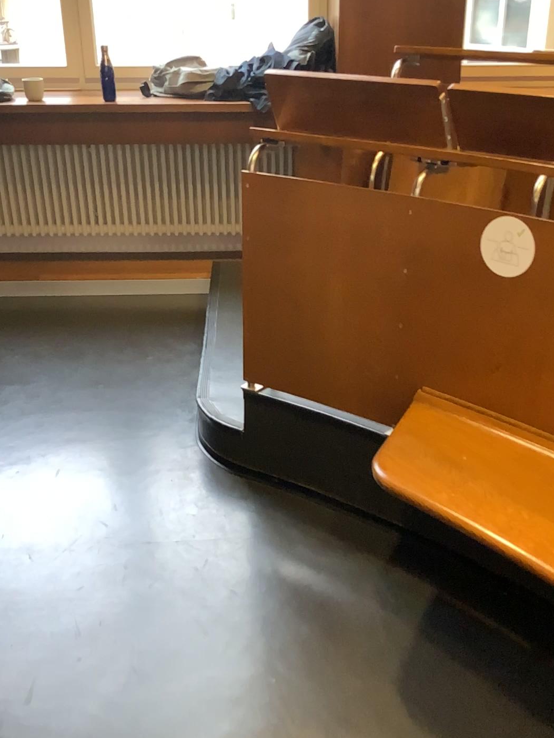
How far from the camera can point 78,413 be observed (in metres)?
3.21

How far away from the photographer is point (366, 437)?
2.41 metres

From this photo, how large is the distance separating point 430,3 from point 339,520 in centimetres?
262

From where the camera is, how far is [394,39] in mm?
3971

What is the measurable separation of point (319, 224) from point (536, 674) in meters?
1.26

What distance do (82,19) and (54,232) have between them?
3.72ft

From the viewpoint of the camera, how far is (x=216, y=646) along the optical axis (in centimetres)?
206

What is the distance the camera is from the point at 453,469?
6.20ft

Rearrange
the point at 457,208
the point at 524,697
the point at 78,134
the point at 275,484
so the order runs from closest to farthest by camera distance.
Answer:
1. the point at 524,697
2. the point at 457,208
3. the point at 275,484
4. the point at 78,134

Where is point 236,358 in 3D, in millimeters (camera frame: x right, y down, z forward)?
(-154, -39, 3196)

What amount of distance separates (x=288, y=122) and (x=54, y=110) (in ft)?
7.21

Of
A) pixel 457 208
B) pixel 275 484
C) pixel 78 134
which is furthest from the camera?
pixel 78 134

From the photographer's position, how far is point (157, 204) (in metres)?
4.64

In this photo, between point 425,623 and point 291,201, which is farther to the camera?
point 291,201

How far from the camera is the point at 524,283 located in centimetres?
192

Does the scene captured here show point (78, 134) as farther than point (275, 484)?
Yes

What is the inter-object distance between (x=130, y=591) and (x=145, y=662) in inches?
11.0

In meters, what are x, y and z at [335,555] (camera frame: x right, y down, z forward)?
(0.17, 0.54, 2.39)

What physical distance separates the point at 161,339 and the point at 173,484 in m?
1.29

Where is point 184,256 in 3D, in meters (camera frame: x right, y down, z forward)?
(-0.51, -0.63, 4.71)

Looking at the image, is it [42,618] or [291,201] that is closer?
[42,618]

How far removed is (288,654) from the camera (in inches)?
79.7

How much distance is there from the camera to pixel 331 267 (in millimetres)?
2295
